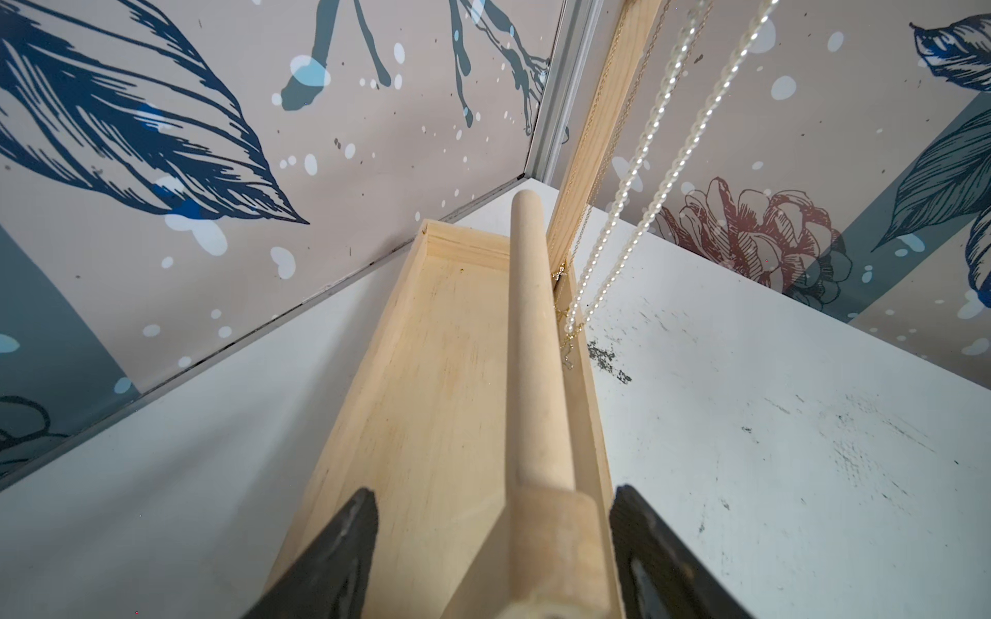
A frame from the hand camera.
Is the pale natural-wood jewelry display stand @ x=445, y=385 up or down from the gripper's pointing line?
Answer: down
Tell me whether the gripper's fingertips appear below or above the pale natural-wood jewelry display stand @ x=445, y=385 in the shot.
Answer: below
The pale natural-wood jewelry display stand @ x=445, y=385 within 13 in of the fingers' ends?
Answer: yep
